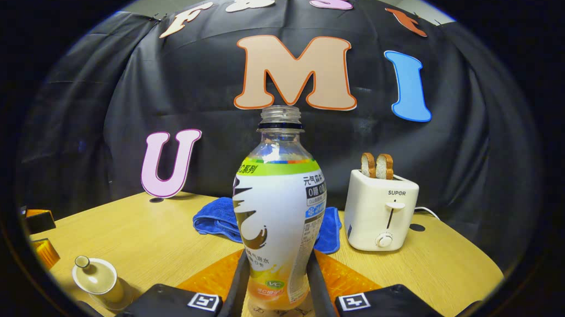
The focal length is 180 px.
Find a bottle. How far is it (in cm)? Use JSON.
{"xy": [278, 198], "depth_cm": 9.2}
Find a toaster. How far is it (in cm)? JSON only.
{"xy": [381, 201], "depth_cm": 28.6}
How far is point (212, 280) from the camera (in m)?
0.089
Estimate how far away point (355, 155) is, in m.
0.561
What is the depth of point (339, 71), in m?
0.458
